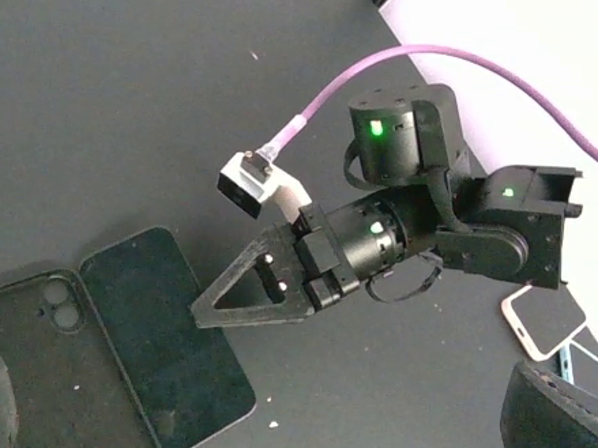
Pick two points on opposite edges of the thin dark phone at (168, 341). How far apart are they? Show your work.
Real size: about 14.9 cm
Opposite edges: (120, 244), (215, 434)
Size in the image = sqrt((215 - 120)^2 + (434 - 244)^2) = 212 px
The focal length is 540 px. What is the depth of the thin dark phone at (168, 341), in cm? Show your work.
Depth = focal length * real size / size in the image = 540 * 14.9 / 212 = 38.0 cm
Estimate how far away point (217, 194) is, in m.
0.468
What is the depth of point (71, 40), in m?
0.465
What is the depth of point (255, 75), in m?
0.575
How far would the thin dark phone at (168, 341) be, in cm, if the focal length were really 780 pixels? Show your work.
Depth = focal length * real size / size in the image = 780 * 14.9 / 212 = 54.8 cm
